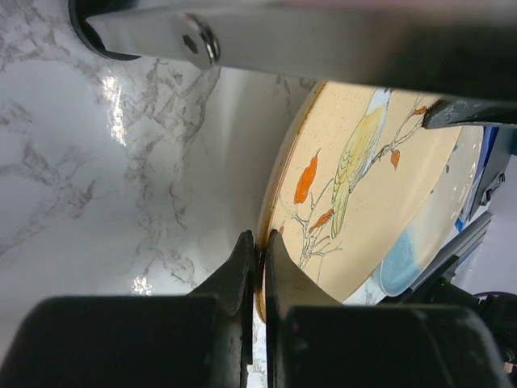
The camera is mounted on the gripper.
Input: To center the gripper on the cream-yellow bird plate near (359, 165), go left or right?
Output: My answer: right.
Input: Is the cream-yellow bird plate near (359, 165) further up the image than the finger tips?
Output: Yes.
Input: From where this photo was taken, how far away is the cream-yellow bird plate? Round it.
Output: It's about 7 inches away.
